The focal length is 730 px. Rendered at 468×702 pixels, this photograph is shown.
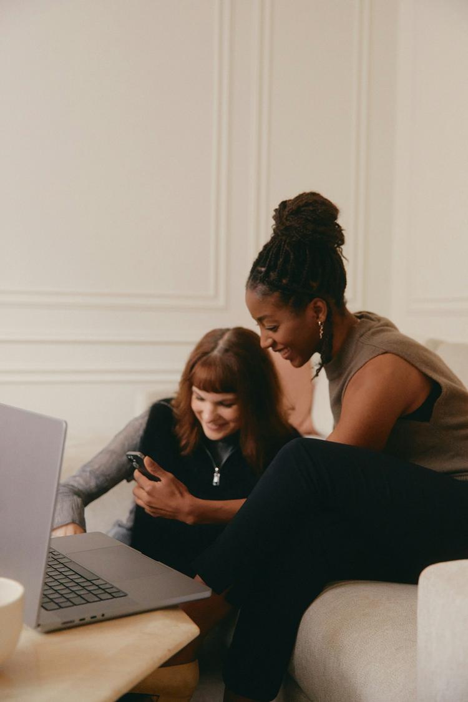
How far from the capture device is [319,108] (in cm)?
305

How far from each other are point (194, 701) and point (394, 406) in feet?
2.47

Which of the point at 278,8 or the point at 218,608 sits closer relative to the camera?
the point at 218,608

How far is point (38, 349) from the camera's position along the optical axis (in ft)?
9.00

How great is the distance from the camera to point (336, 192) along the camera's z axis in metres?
3.10

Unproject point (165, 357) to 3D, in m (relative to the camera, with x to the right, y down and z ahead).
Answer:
(-0.27, 0.02, 2.89)

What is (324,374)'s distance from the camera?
8.34ft

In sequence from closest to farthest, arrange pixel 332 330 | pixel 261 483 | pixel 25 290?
pixel 261 483
pixel 332 330
pixel 25 290

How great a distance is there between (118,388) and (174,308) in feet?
1.26

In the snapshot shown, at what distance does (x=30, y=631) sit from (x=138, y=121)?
232cm

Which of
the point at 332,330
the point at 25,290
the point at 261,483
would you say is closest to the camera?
the point at 261,483

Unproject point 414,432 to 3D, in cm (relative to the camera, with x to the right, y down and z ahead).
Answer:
(37, 17, 149)

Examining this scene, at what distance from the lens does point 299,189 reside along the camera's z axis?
3051mm

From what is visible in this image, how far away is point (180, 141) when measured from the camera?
9.44 feet

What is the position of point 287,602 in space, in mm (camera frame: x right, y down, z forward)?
(97, 454, 1312)

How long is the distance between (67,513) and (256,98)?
201 cm

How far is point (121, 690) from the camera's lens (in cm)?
73

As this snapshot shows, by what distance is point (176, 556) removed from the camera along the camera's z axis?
5.24 feet

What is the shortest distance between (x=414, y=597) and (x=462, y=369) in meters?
0.86

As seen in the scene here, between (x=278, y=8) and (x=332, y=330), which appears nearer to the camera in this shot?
(x=332, y=330)

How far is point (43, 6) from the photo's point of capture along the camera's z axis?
8.84 ft

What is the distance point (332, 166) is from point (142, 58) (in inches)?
35.1
